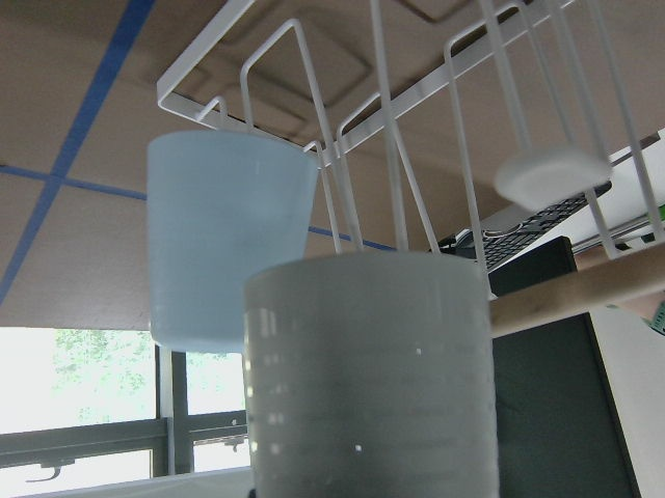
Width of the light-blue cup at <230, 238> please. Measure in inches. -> 2.5
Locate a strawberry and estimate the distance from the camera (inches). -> Not in this picture.
